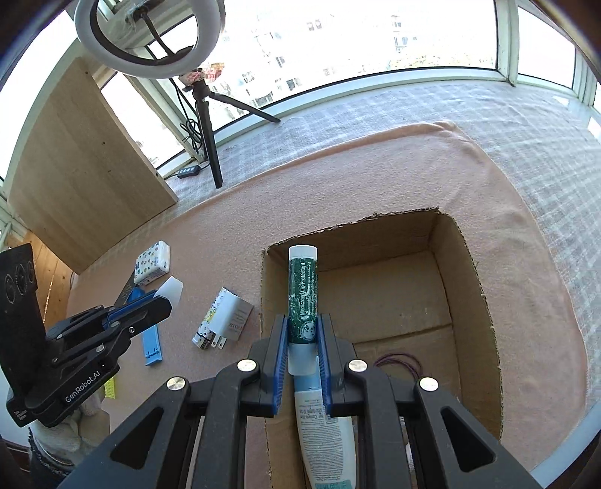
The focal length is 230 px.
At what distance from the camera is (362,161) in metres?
0.30

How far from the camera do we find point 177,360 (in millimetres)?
263

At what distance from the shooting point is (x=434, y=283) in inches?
7.84

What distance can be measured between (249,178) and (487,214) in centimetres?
35.2

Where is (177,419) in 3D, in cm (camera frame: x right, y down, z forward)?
(-3.7, 4.8, 5.1)

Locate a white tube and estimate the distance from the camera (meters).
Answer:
[323,425], 0.153 meters

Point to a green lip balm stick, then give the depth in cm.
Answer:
[302,293], 11.9 cm

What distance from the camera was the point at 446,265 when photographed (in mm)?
184

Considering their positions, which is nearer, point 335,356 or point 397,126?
point 335,356

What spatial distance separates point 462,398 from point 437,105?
482mm

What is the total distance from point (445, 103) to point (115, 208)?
73.7 centimetres

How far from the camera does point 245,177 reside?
0.37 metres

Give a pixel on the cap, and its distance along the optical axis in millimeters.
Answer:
[170, 290], 161 millimeters

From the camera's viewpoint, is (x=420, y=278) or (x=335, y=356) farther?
(x=420, y=278)

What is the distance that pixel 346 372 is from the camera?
0.08 meters

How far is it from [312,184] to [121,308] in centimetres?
27.3

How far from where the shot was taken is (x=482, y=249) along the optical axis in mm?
198

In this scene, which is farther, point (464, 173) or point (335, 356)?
point (464, 173)

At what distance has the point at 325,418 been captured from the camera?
0.16 m

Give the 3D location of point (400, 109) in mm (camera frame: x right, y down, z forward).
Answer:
(186, -287, 340)

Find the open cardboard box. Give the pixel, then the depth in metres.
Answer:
(470,263), 0.144 metres
